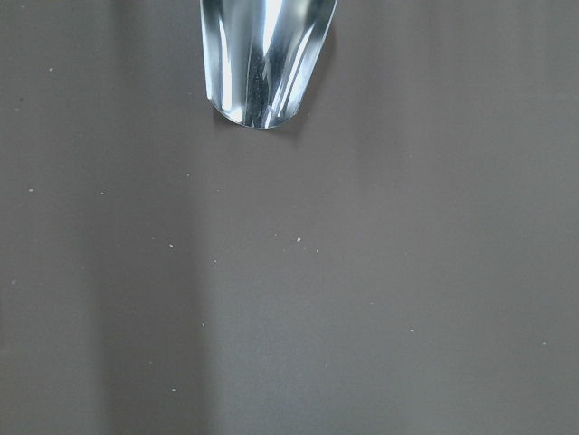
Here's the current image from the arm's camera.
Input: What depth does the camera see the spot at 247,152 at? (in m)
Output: About 0.338 m.
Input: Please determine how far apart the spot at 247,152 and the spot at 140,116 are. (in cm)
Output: ~8.9 cm
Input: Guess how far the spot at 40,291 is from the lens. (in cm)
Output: Estimated at 33.7 cm.
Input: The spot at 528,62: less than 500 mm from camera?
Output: yes
